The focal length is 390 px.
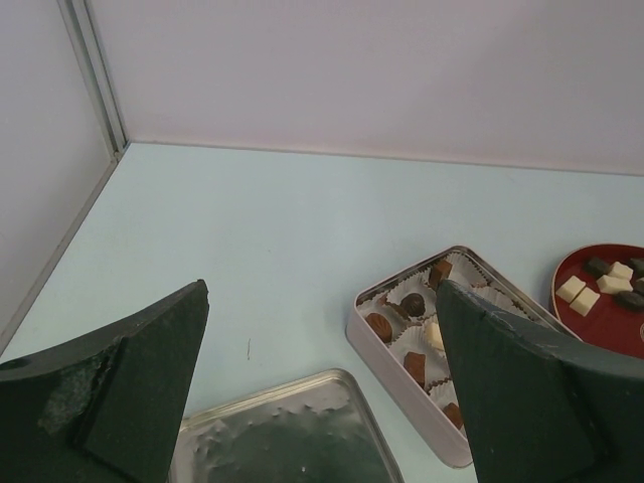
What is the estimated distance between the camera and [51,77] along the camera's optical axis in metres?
0.515

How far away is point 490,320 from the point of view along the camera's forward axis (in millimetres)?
102

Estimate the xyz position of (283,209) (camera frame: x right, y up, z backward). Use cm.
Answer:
(-6.2, 5.1, -57.9)

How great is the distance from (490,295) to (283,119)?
430 millimetres

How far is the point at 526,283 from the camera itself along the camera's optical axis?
520mm

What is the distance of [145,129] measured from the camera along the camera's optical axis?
26.30 inches

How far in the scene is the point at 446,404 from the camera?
38.5 centimetres

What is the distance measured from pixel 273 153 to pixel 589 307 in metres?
0.520

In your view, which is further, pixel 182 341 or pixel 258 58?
pixel 258 58

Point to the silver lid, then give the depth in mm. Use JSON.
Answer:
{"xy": [282, 433], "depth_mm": 358}

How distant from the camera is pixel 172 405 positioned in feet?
0.380

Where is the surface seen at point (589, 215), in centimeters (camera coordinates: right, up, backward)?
(43.3, 4.8, -64.0)

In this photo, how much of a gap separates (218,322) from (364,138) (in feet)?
1.386

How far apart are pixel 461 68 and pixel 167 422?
25.71 inches

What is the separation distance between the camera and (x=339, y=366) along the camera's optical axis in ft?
1.355

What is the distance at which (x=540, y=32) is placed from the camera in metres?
0.581

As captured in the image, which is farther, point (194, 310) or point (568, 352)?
point (194, 310)

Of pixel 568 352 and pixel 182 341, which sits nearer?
pixel 568 352

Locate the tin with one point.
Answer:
[397,358]
